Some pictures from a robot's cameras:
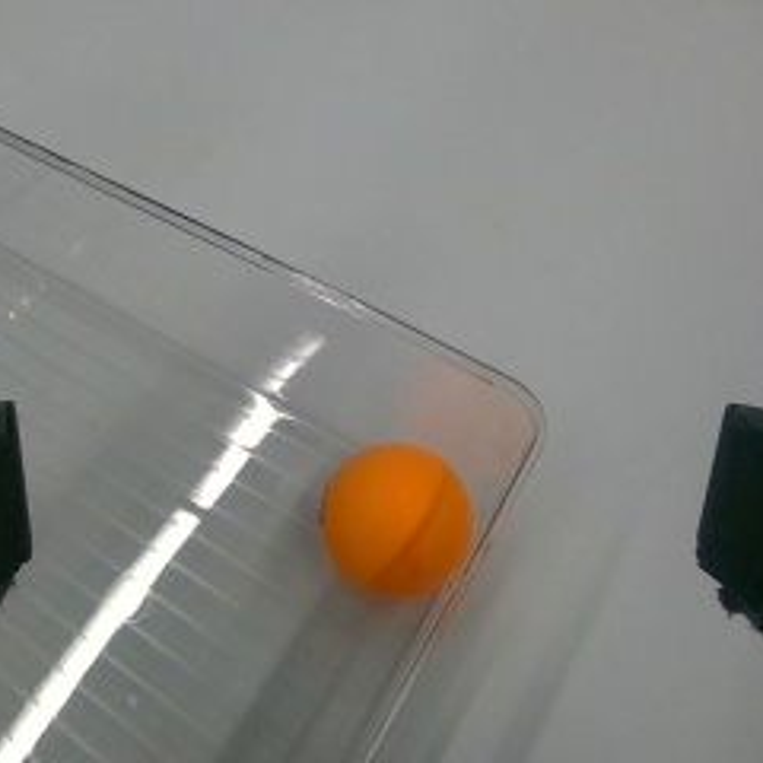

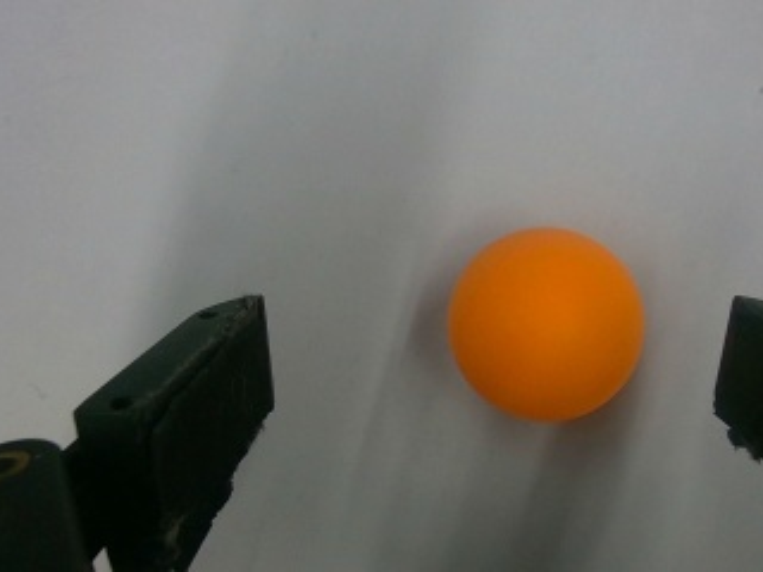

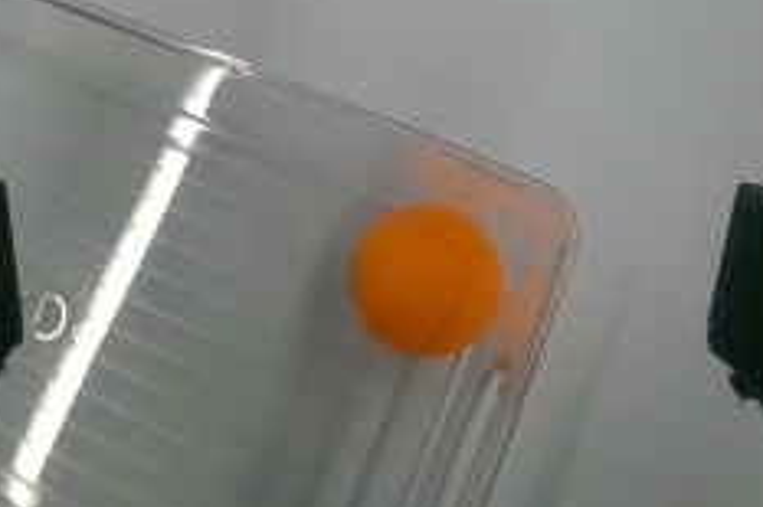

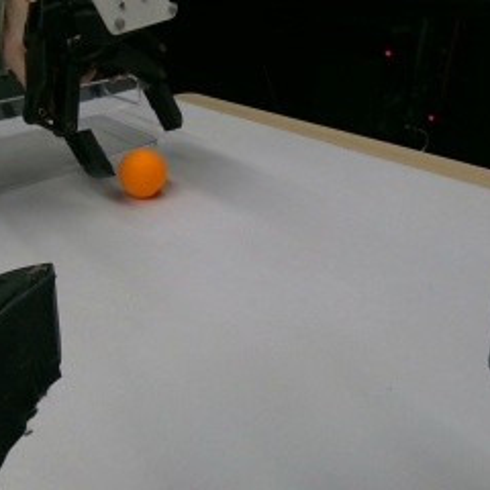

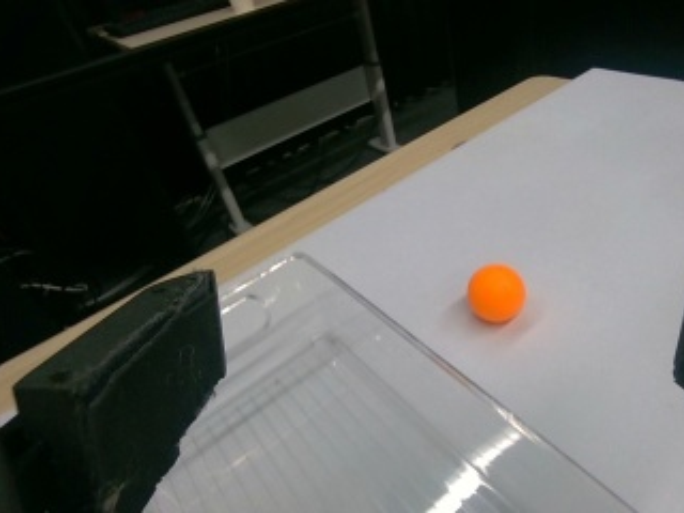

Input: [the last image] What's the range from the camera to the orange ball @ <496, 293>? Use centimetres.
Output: The camera is 31.4 centimetres from the orange ball @ <496, 293>.
